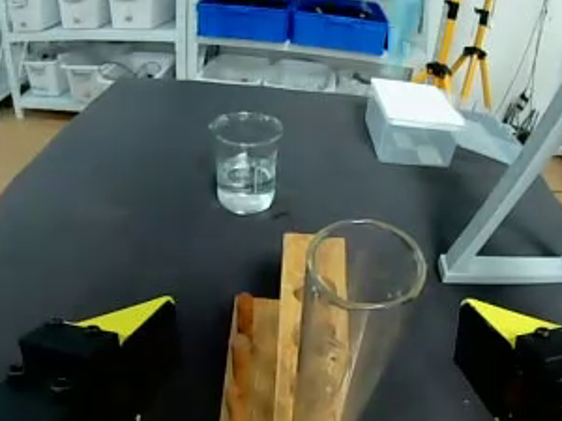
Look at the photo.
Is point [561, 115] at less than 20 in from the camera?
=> yes
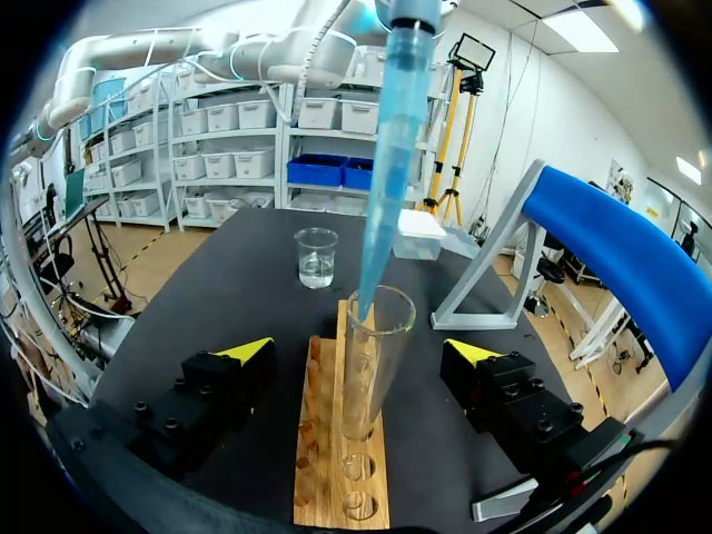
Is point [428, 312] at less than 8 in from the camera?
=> no
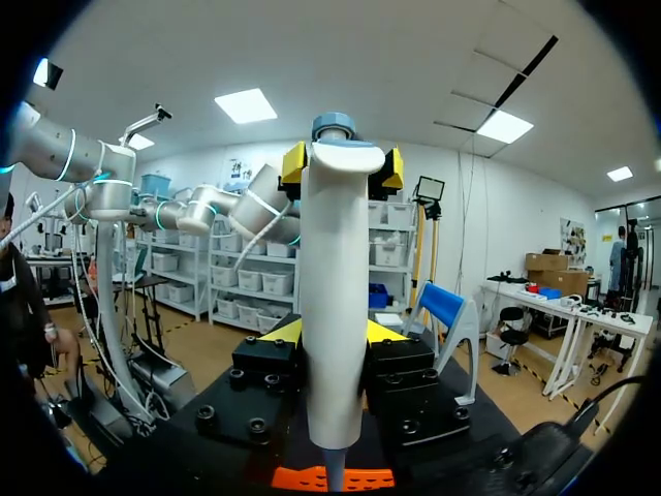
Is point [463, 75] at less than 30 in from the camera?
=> no
